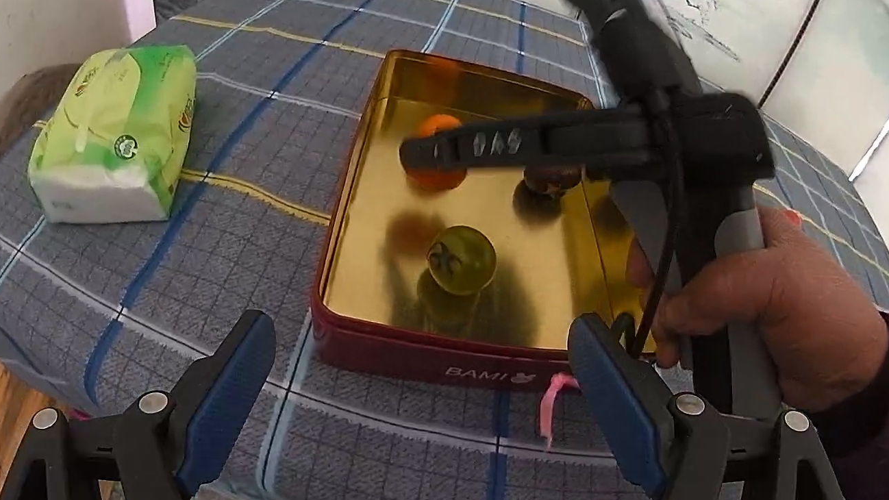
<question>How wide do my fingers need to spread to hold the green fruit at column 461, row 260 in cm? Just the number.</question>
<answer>3.8</answer>
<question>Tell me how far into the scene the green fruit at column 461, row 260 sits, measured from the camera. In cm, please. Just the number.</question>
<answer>21.5</answer>
